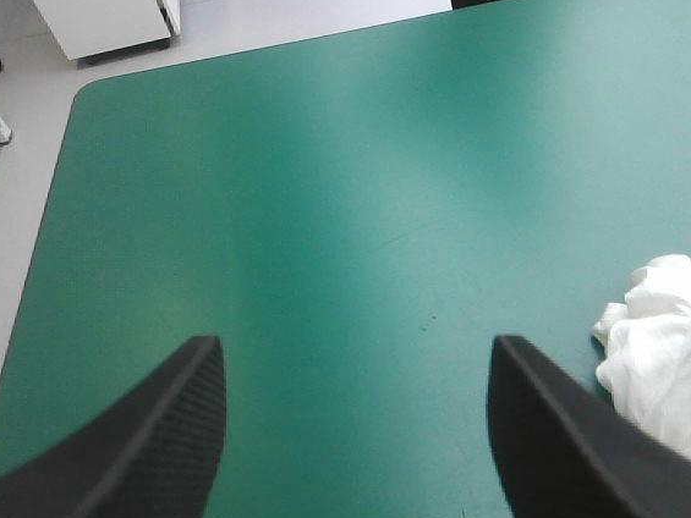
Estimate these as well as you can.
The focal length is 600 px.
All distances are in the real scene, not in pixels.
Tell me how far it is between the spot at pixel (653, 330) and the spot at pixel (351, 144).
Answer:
33.4 cm.
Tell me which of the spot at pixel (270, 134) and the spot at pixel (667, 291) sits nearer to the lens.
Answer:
The spot at pixel (667, 291).
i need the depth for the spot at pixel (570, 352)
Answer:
45.2 cm.
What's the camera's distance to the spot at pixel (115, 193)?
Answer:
63.9 cm.
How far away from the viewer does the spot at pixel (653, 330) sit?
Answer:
43.0 cm.
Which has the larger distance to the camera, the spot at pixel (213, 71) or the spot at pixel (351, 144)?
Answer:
The spot at pixel (213, 71).
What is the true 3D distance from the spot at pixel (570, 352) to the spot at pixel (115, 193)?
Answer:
46.9 cm.
